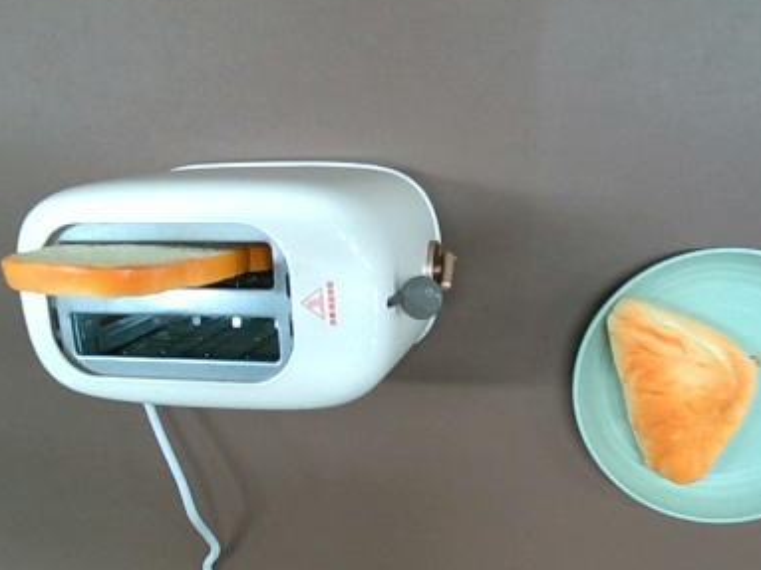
If this photo is mirrored horizontally, which side of the cream-white toaster will the pastry be on, left or right?
[a] right
[b] left
[b] left

If you number the objects in this photo along a horizontal line so that the pastry gets a larger number than the cream-white toaster, do you start counting from the left or right?
[a] left
[b] right
[a] left

Which of the cream-white toaster or the pastry leaves more empty space between itself and the top of the image?
[a] the pastry
[b] the cream-white toaster
[a] the pastry

